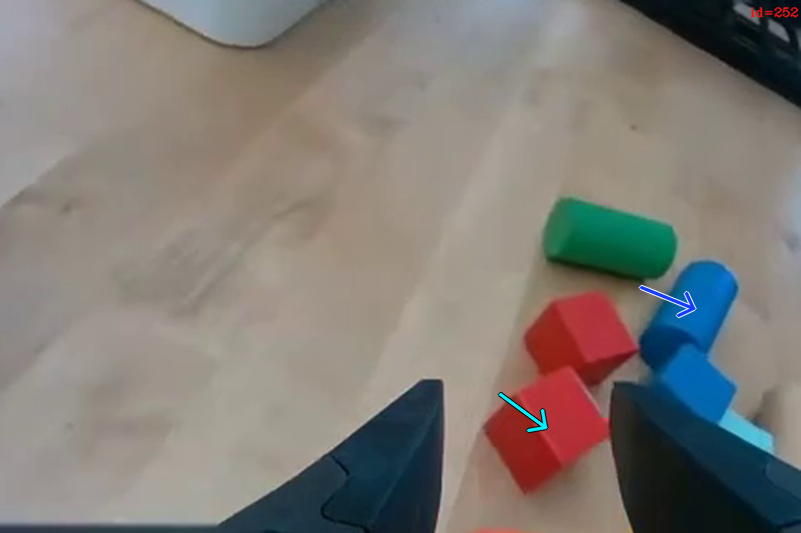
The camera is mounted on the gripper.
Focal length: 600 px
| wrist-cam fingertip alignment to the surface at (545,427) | 1.5cm right, 5.1cm down |
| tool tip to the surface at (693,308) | 19.0cm |
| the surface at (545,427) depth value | 20.4cm |
